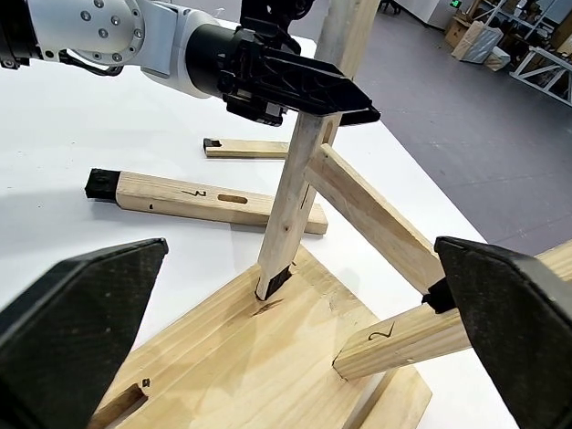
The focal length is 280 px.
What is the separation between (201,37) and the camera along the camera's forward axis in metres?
0.217

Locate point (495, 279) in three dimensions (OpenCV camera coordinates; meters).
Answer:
(0.052, 0.016, 0.067)

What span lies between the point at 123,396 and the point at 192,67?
0.801ft

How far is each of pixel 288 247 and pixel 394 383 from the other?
0.488ft

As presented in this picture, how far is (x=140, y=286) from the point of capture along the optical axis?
3.22 inches

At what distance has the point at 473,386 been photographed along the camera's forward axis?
266 mm

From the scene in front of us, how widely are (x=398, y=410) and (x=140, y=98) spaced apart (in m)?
0.488

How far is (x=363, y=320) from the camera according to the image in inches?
10.02

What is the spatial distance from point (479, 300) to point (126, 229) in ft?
0.955

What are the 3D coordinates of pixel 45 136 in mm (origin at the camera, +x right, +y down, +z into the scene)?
(-270, -87, 324)

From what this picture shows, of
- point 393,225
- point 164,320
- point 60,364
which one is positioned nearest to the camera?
point 60,364

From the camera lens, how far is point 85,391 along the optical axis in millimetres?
60

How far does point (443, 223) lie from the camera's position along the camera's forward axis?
433 mm

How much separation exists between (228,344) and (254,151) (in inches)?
10.39

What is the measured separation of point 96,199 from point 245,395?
9.39 inches

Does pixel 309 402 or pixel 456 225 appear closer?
pixel 309 402

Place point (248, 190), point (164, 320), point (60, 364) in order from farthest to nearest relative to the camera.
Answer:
point (248, 190) → point (164, 320) → point (60, 364)

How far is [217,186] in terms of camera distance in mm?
349

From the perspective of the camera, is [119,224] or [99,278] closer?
[99,278]

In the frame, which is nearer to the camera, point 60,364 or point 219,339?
point 60,364

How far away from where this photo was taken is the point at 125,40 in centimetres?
21.4

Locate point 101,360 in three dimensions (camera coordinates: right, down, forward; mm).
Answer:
(-44, 35, 65)

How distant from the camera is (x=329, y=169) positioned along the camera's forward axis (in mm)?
184
